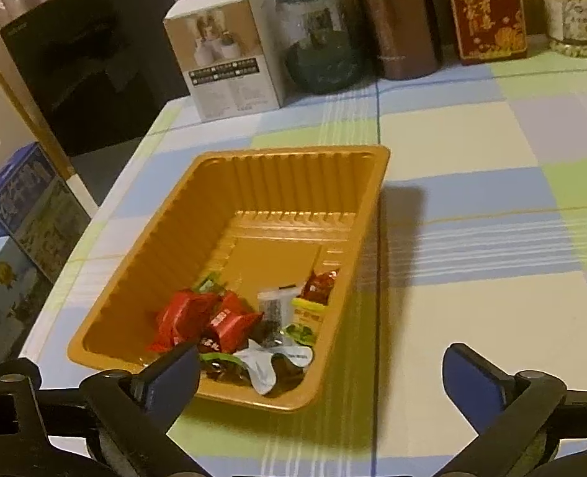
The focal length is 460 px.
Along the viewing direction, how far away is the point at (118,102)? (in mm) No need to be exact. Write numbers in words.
nine hundred twenty-four millimetres

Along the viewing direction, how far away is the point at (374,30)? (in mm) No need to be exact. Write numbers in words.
six hundred fifteen millimetres

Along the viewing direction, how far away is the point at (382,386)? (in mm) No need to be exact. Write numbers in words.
three hundred thirteen millimetres

